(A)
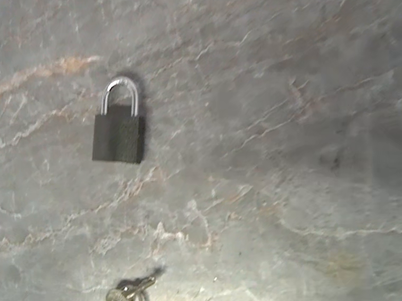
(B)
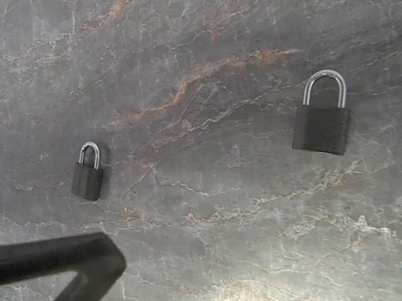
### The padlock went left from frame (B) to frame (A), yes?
Yes

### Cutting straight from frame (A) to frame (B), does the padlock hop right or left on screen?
Right

